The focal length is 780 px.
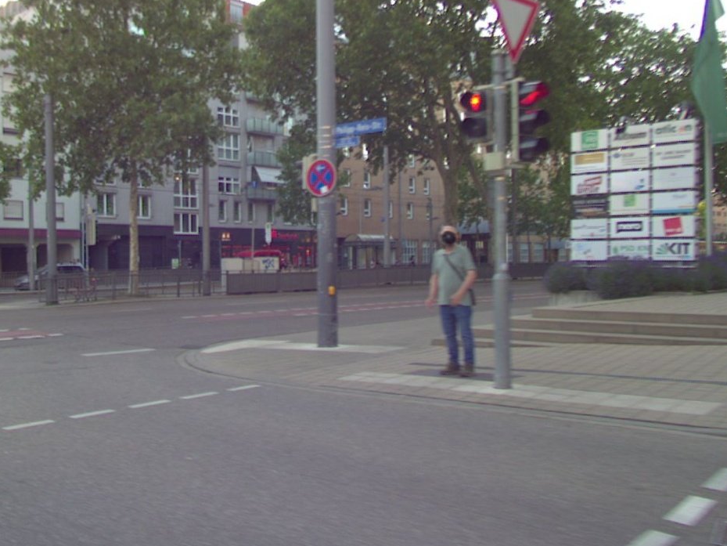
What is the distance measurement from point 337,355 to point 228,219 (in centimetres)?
5386

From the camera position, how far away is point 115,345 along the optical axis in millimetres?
14687

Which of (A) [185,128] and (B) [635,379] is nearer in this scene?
(B) [635,379]

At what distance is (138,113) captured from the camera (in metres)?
23.4

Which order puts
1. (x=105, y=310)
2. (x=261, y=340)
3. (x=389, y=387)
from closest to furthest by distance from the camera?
1. (x=389, y=387)
2. (x=261, y=340)
3. (x=105, y=310)

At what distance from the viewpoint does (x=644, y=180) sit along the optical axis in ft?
60.9

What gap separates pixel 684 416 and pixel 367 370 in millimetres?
4292

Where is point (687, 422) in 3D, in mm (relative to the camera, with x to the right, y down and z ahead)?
(2598, 1191, 7087)

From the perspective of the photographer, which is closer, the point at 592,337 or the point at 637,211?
the point at 592,337

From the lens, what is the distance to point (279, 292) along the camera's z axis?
32.5 m

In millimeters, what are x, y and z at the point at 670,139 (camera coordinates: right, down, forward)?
(6371, -2767, 18209)

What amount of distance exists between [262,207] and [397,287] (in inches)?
1247

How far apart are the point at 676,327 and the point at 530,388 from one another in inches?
155

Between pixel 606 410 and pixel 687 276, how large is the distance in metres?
11.0

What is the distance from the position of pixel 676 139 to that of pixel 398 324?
712cm

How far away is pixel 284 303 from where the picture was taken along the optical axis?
28.0 m

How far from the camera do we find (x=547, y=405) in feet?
25.9

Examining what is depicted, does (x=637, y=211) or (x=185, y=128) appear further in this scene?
(x=185, y=128)

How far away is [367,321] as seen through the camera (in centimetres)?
2039

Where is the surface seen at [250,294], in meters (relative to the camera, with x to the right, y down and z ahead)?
(-4.56, 0.83, 30.89)

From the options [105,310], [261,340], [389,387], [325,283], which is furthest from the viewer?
[325,283]

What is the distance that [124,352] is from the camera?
1358cm

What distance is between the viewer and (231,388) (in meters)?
9.29
